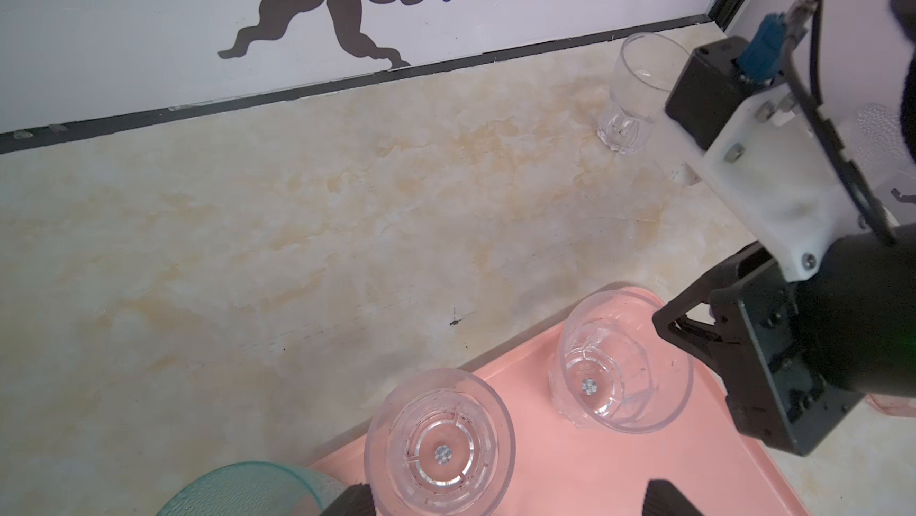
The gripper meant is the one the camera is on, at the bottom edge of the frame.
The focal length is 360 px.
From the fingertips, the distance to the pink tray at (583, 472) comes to 9 in.
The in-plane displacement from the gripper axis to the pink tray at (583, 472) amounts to 3 in right and 6 in down.
